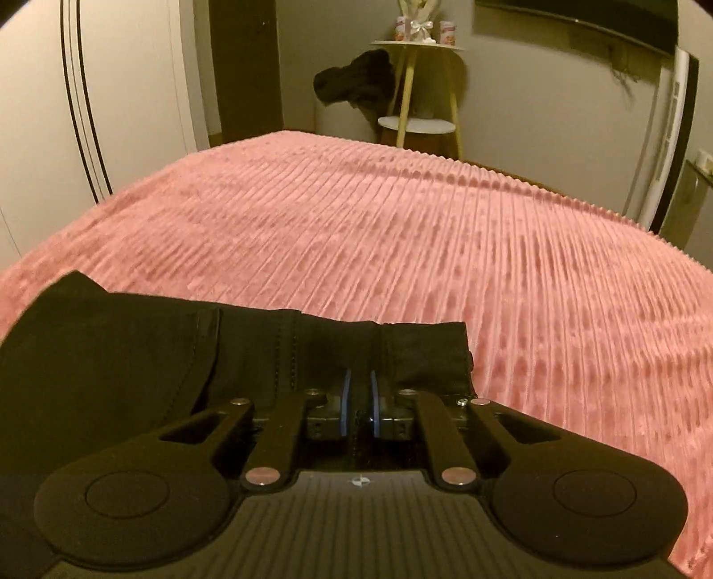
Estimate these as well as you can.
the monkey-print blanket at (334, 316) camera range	monkey-print blanket not found
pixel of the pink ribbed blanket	(446, 245)
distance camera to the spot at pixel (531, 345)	17.9 centimeters
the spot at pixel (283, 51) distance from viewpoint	184.4 centimeters
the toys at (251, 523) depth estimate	no toys in this image
